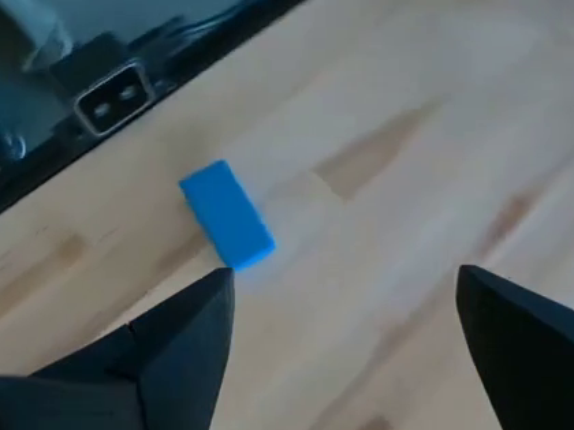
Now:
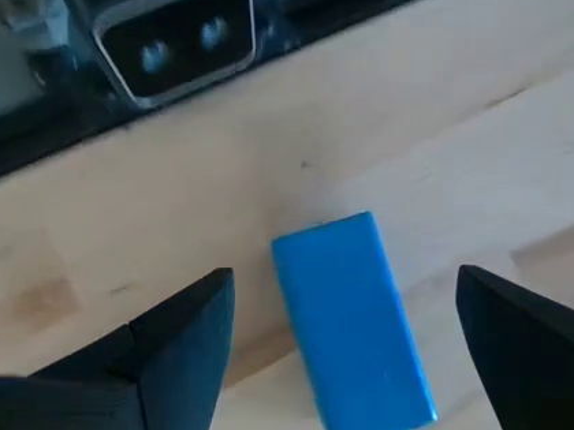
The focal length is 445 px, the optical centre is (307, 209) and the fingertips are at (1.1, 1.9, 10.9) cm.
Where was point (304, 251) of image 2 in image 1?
[195, 183]
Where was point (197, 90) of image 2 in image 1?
[127, 122]
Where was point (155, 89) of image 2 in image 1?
[107, 127]
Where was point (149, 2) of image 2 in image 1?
[95, 86]
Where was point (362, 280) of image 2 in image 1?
[226, 191]
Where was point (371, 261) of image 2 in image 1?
[228, 181]
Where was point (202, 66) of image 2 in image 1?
[128, 109]
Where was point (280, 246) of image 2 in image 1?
[183, 183]
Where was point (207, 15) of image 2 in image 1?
[122, 86]
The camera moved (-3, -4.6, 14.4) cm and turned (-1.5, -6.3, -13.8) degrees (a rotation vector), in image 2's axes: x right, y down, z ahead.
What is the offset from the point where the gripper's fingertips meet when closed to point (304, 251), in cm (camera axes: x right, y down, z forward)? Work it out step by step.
In image 1: (195, 183)
Lens distortion: small
Without the rotation = (195, 183) rotated by (1.5, 6.3, 13.8) degrees = (256, 152)
Parallax in y = 152 − 251 = -99 px
Pixels from centre = 152 − 209 = -57 px
Depth = (focal length × move down − pixels from centre × move ahead) / parallax = (445 × (-4.6) − (-57) × 14.4) / (-99) = (-2047 − (-820.8)) / (-99) = -1226.2 / (-99) = 12.4 cm
Right of the camera = (x − centre x) × depth / focal length = (304 − 307) × 12.4 / 445 = -0.1 cm
Down from the camera = (y − centre y) × depth / focal length = (251 − 209) × 12.4 / 445 = 1.2 cm
From the fingertips = (right, down, depth) − fingertips = (-0.1, 1.2, 12.4) − (1.1, 1.9, 10.9) = (-1.2, -0.7, 1.5) cm
If I closed now, would that point be between the fingertips? no
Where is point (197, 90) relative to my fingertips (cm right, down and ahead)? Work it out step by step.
In image 1: (127, 122)
Lens distortion: small, but the parallax is too slight for a reliable depth
Depth ≈ 16.4 cm
Right of the camera = (x − centre x) × depth / focal length = (197 − 307) × 16.4 / 445 = -4.1 cm
Down from the camera = (y − centre y) × depth / focal length = (90 − 209) × 16.4 / 445 = -4.4 cm
From the fingertips = (right, down, depth) − fingertips = (-4.1, -4.4, 16.4) − (1.1, 1.9, 10.9) = (-5.2, -6.3, 5.5) cm
If I closed now, would that point be between the fingertips? no
